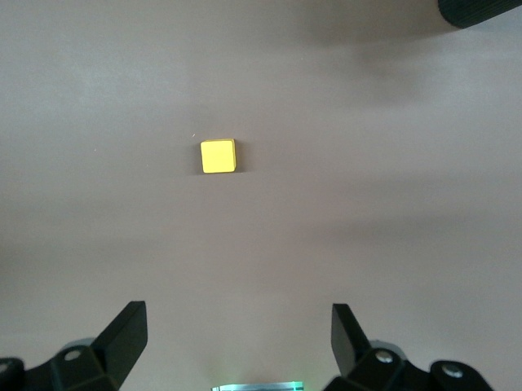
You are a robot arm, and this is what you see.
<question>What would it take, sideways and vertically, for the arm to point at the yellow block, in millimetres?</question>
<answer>For a straight-on approach to the yellow block, shift the end effector 55 mm left and 85 mm up.</answer>
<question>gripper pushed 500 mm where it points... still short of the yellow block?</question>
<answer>no</answer>
